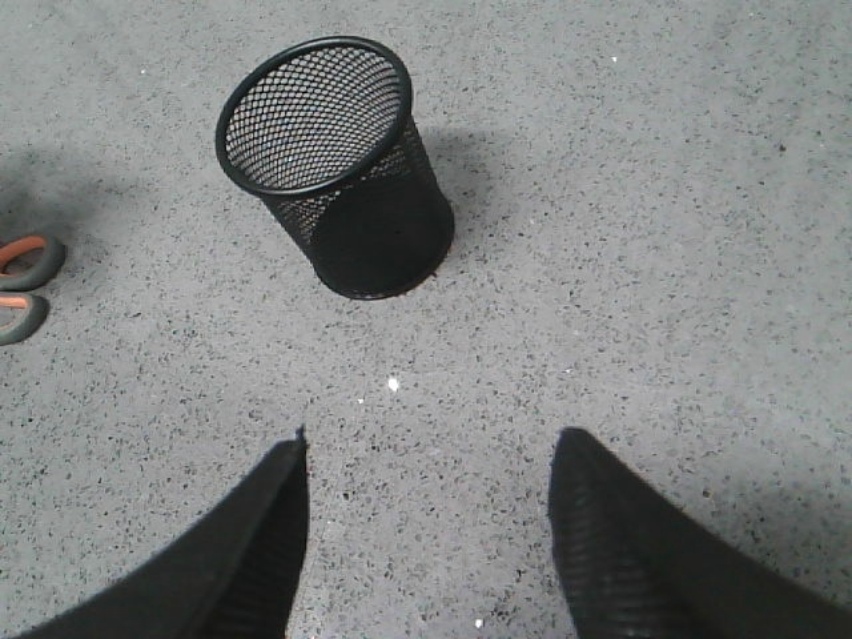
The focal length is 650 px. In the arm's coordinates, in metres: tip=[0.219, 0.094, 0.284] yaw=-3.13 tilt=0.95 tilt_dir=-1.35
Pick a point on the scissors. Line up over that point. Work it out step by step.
Scissors: at (40, 273)
Going straight down, the gripper lands at: (559, 603)
Error right in the picture ≈ -0.289 m
Error up in the picture ≈ 0.202 m
Picture right, in the arm's axes = (cos(yaw), sin(yaw)) = (cos(-3.13), sin(-3.13)) = (-1.000, -0.012)
Picture up, in the arm's axes = (-sin(yaw), cos(yaw)) = (0.012, -1.000)
Move = error right × picture right + error up × picture up = -0.289 × (-1.000, -0.012) + 0.202 × (0.012, -1.000) = (0.291, -0.199) m
Target = tip + move = (0.219, 0.094) + (0.291, -0.199) = (0.510, -0.105) m
Length of the move = √(0.291² + (-0.199)²) = 0.353 m
Already lined up (within 0.02 m)? 0.353 ≥ 0.02, so no
